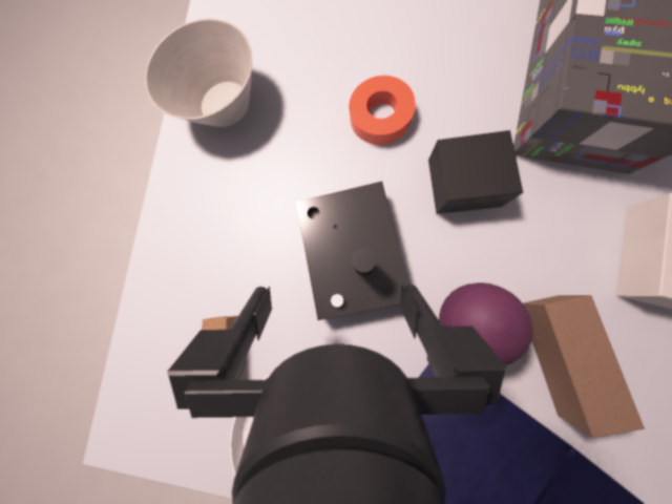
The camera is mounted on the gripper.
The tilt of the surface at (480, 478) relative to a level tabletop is 90°.
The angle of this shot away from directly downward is 11°.
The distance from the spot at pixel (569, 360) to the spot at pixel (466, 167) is 17 cm.
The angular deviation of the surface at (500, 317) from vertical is 78°.
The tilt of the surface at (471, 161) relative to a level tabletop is 0°.
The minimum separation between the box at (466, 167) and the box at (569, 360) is 9 cm.
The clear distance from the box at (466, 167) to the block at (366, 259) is 5 cm.
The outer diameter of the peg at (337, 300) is 1 cm.
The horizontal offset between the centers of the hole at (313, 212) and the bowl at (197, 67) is 19 cm.
